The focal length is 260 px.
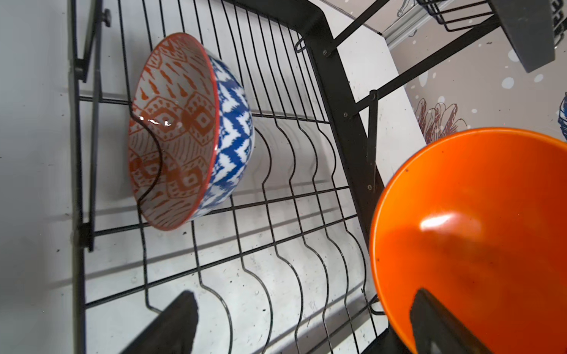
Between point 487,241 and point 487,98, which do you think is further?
point 487,98

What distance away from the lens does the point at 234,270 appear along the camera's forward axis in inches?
9.36

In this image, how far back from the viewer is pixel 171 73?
19.6cm

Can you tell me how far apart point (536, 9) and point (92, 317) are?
294mm

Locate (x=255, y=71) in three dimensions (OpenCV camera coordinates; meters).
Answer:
(-0.034, -0.123, 0.311)

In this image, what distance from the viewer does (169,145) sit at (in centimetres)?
22.1

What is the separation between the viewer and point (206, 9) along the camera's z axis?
0.30 m

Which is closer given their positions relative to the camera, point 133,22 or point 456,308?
point 456,308

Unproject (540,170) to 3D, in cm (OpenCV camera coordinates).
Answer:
(12.7, -0.3, 11.6)

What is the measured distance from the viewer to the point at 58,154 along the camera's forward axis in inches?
7.59

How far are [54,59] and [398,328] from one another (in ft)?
0.97

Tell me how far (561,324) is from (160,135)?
0.893ft

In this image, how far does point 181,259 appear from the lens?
0.22 meters

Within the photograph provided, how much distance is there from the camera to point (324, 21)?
353 millimetres

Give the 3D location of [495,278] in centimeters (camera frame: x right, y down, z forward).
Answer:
(11.9, 5.3, 13.9)

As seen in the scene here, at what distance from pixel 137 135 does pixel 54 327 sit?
0.402 ft

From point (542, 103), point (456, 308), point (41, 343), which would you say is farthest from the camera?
point (542, 103)

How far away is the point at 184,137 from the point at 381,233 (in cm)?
17.1

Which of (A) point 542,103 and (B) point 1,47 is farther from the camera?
(A) point 542,103

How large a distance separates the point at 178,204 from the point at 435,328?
0.17 meters

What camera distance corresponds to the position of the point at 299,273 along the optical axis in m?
0.28

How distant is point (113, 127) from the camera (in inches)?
8.61

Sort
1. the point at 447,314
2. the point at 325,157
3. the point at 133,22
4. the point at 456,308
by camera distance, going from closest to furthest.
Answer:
the point at 447,314 → the point at 456,308 → the point at 133,22 → the point at 325,157
